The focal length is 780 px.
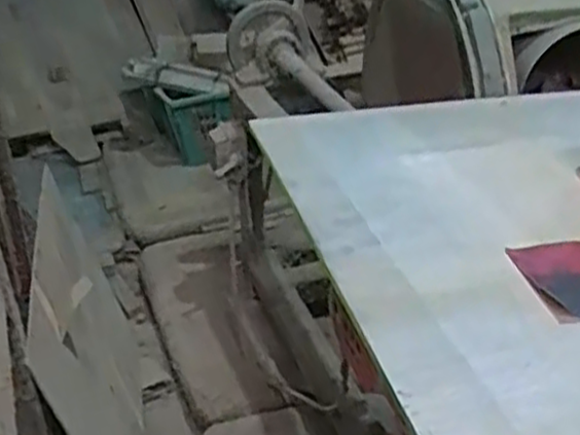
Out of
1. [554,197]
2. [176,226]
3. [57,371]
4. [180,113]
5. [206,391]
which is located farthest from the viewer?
[180,113]

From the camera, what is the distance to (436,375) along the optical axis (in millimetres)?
273

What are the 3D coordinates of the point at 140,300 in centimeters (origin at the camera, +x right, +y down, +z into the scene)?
(-34.1, 19.0, 178.1)

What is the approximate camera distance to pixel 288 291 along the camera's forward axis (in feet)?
4.77

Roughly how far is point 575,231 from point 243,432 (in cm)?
97.9

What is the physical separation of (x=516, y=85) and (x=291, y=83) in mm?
841

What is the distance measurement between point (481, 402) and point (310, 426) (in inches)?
40.18

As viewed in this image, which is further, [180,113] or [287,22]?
[180,113]

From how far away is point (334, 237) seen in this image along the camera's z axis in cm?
36.9

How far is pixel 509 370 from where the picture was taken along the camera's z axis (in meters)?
0.27

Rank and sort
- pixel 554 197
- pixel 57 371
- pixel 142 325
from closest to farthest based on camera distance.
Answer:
pixel 554 197 < pixel 57 371 < pixel 142 325

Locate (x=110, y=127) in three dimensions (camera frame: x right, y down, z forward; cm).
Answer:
(-54.5, -27.5, 238.5)

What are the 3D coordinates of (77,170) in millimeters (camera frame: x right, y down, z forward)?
(-595, -132, 2201)

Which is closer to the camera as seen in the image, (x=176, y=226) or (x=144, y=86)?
(x=176, y=226)

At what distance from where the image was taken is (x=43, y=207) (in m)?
1.18

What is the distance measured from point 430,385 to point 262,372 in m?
1.16

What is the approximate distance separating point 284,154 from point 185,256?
4.463ft

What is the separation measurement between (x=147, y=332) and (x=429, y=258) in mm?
1347

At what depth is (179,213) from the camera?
196.7 cm

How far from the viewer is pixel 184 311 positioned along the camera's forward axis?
5.238 ft

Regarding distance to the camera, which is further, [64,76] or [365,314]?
[64,76]

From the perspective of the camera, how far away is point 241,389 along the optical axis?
4.416ft

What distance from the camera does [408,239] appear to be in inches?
14.62
